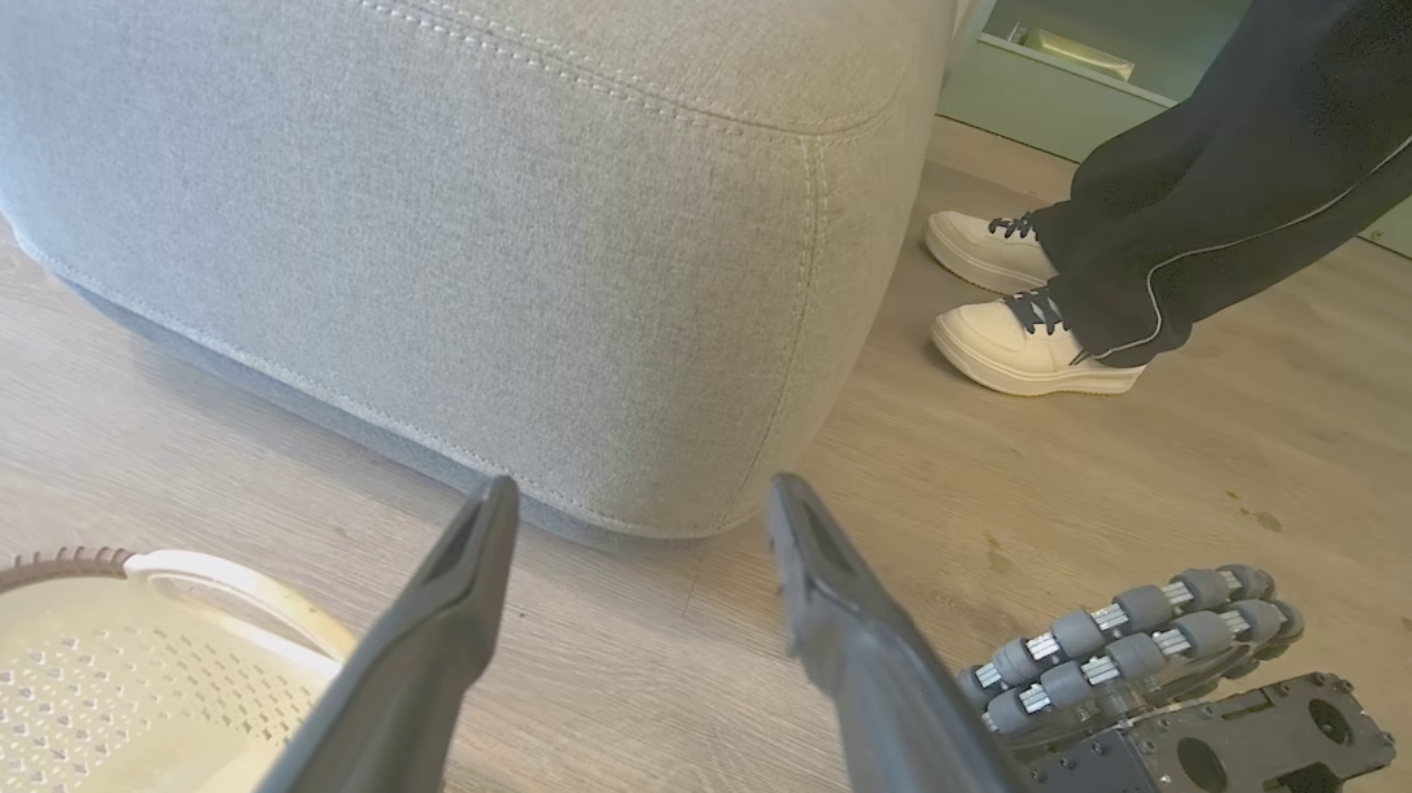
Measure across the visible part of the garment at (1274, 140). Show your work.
Real span ~ 20.0 cm
Edge pixels: (1216, 60), (1346, 239)
Apparent span = sqrt((1346 - 1216)**2 + (239 - 60)**2) = 221 px
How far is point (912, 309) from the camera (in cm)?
83.7
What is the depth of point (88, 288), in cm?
41.1
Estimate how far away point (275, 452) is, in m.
0.488
